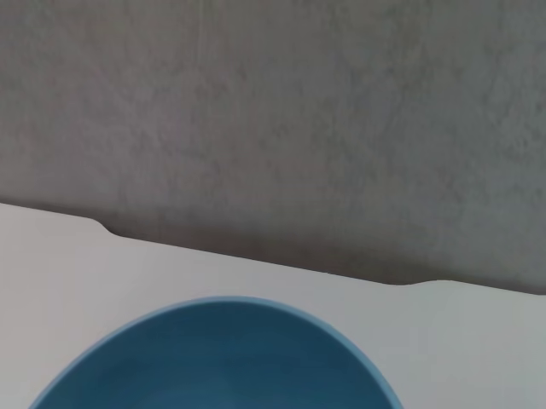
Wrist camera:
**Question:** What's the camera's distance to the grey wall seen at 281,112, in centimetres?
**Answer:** The depth is 48.8 centimetres.

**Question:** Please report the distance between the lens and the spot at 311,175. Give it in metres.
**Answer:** Somewhere near 0.512 metres.

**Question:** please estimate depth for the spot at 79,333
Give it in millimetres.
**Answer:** The depth is 450 millimetres.

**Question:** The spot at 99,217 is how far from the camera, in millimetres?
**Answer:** Roughly 636 millimetres from the viewpoint.

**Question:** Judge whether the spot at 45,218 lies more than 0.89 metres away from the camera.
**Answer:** No.

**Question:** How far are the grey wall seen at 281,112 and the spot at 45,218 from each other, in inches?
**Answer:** Somewhere around 12.9 inches.

